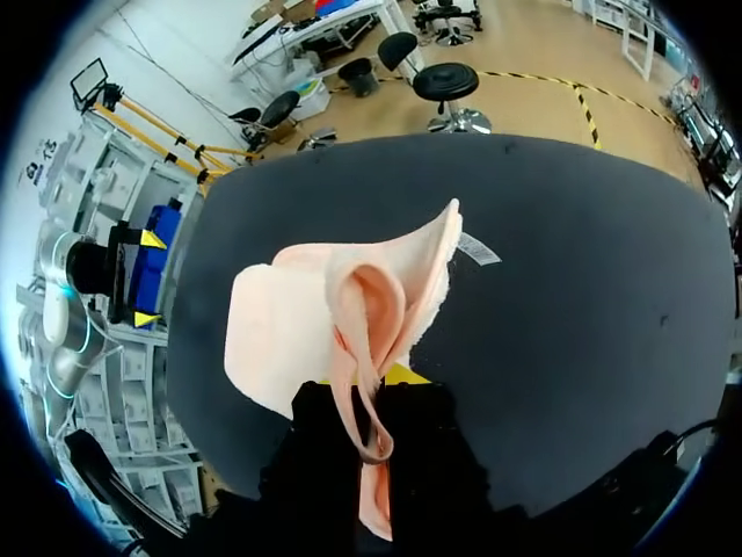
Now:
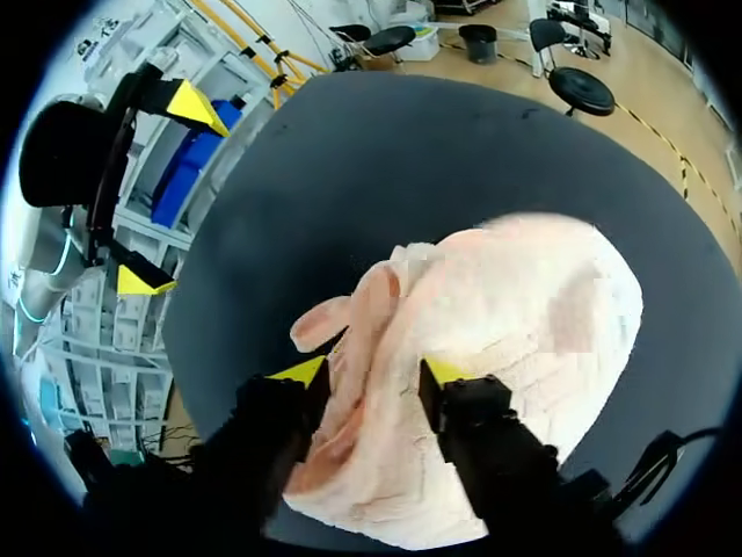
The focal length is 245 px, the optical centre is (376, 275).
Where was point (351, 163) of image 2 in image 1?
[241, 238]
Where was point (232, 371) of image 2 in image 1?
[213, 391]
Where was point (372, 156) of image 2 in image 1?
[250, 230]
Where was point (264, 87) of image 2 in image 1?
[193, 184]
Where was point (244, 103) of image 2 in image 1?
[180, 204]
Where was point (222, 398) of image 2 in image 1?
[212, 416]
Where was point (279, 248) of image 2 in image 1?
[219, 302]
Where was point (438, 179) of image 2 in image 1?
[277, 230]
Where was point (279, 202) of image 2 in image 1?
[214, 275]
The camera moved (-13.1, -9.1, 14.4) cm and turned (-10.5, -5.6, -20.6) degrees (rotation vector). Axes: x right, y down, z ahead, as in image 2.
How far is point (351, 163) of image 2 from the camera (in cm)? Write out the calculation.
In image 1: (241, 238)
Lens distortion: too large to triangulate
Estimated depth ≈ 25.2 cm
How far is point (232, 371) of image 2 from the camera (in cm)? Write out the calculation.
In image 1: (213, 391)
Lens distortion: too large to triangulate
Estimated depth ≈ 26.4 cm
